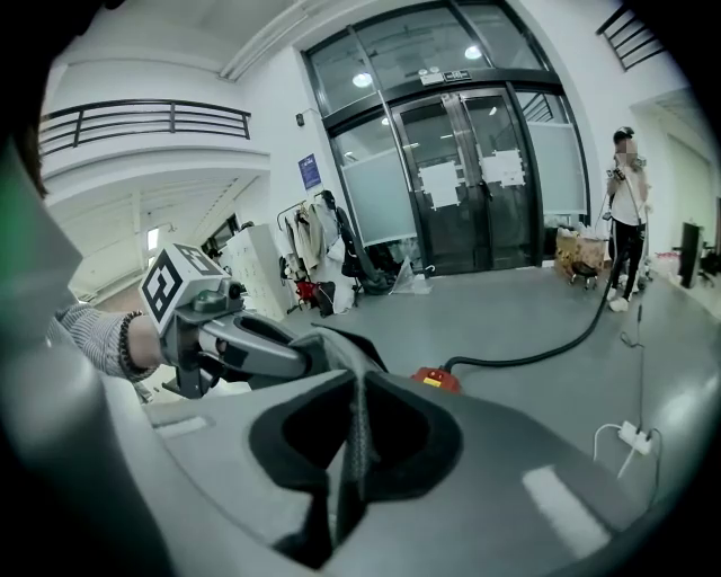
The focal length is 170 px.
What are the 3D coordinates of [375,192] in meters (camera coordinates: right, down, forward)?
(0.201, -1.333, 2.240)

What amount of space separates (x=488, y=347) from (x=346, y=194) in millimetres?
2530

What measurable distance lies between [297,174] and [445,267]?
2.56 metres

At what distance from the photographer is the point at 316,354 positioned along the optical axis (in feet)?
0.49

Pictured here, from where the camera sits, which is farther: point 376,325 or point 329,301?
point 329,301

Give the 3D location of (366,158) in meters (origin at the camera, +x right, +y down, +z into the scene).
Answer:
(0.072, -1.803, 2.077)

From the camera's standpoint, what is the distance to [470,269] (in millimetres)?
2235

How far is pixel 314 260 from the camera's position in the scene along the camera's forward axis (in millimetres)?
2111

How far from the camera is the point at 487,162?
5.241ft

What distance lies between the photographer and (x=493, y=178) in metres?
1.65

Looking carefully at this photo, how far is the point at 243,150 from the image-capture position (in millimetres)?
1764

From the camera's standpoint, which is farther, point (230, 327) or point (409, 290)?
point (409, 290)

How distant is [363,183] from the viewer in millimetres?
2241

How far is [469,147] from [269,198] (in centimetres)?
302.7

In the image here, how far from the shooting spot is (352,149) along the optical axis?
209.2 centimetres

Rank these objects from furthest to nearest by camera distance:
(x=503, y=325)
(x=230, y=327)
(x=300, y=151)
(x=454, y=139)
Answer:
1. (x=300, y=151)
2. (x=454, y=139)
3. (x=503, y=325)
4. (x=230, y=327)

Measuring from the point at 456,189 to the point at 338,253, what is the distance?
5.790 ft

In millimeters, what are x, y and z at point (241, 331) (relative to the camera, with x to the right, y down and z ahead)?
(-114, 44, 139)

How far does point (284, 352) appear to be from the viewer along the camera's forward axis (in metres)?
0.14

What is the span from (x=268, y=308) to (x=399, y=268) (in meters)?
2.40

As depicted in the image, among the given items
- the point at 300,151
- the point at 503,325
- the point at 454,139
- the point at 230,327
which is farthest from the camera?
the point at 300,151

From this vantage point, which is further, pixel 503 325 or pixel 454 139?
pixel 454 139

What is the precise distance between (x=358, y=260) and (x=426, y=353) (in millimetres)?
1380
